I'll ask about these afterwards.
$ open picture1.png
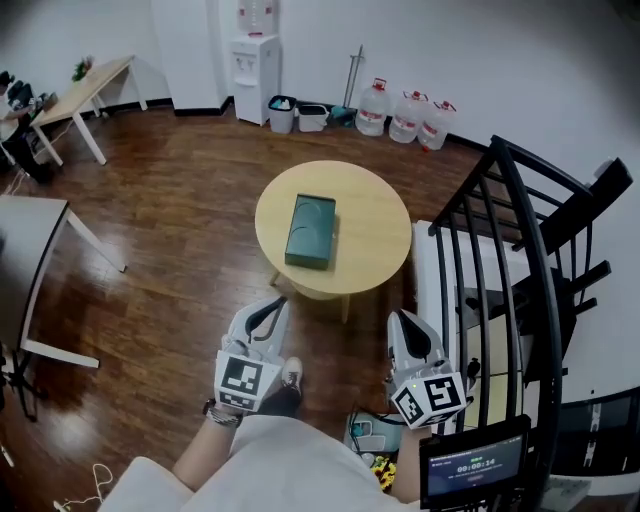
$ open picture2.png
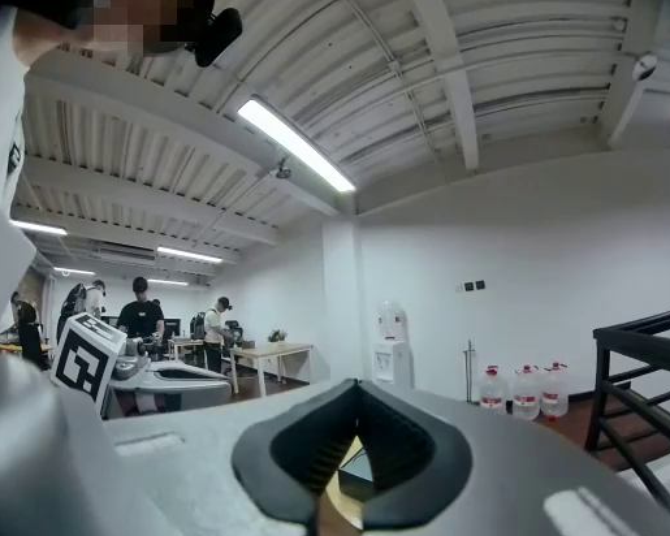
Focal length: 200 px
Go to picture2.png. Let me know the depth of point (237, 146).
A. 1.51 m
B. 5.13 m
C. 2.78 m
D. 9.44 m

A.

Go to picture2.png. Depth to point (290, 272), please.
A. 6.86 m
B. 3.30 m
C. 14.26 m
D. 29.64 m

B.

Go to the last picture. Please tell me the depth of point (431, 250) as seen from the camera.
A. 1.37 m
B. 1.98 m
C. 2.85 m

B.

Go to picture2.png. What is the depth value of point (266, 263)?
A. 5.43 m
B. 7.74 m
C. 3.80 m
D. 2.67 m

C.

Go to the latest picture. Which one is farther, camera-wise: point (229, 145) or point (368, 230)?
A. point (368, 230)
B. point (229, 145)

A.

